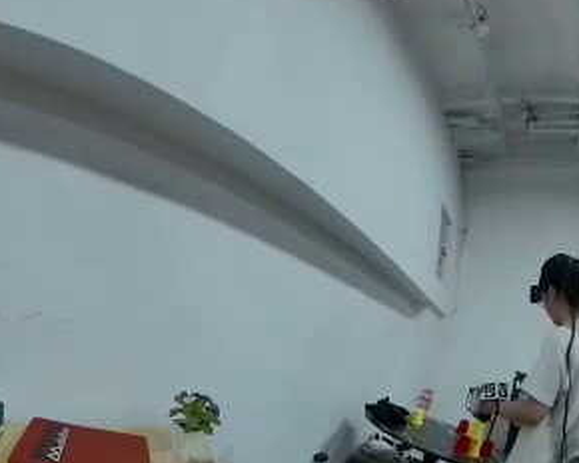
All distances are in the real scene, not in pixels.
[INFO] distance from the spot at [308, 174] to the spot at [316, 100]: 0.27 metres
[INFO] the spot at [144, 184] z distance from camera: 0.67 metres
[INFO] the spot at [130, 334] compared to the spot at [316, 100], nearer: the spot at [130, 334]
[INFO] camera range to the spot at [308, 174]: 0.94 metres
